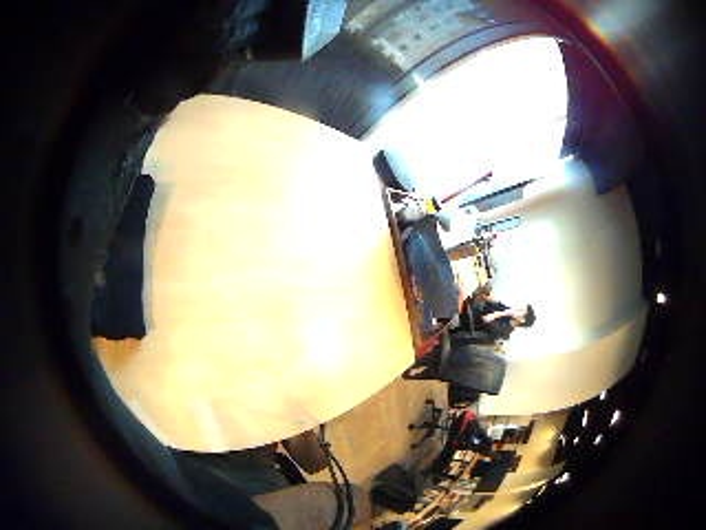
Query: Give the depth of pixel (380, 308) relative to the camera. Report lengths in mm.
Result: About 377 mm
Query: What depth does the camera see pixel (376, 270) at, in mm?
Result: About 403 mm
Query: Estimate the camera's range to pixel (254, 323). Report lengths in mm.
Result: About 198 mm
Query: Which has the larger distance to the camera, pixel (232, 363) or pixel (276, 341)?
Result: Pixel (276, 341)
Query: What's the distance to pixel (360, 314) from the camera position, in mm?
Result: About 334 mm
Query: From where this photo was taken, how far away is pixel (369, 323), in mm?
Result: About 342 mm
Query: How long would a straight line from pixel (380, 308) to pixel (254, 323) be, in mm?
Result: About 268 mm
